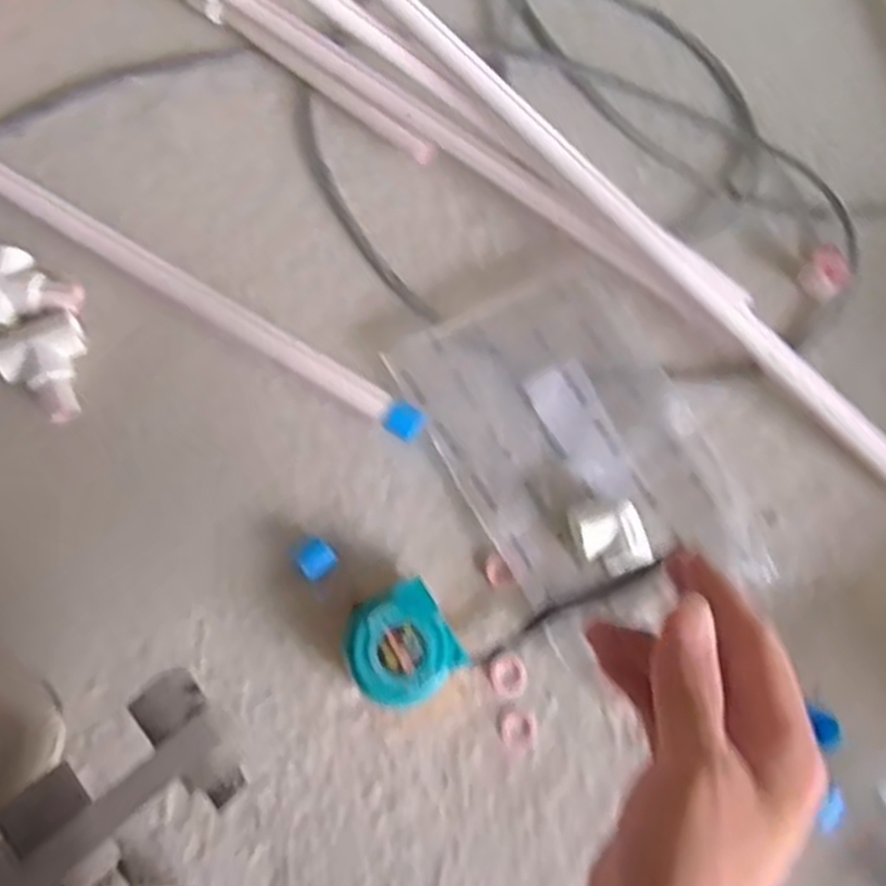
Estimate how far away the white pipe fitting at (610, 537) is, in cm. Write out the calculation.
Edge pixels: (569, 536), (649, 537)
Physical size ≈ 5.0 cm
Apparent size = √((649 − 569)² + (537 − 536)²) = 80 px
Focal length ≈ 940 px
Depth = focal length × physical size / apparent size = 940 × 5.0 / 80 = 58.8 cm
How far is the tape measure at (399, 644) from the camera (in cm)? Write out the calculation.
Edge pixels: (368, 599), (431, 700)
Physical size ≈ 7.0 cm
Apparent size = √((431 − 368)² + (700 − 599)²) = 119 px
Depth = focal length × physical size / apparent size = 940 × 7.0 / 119 = 55.3 cm
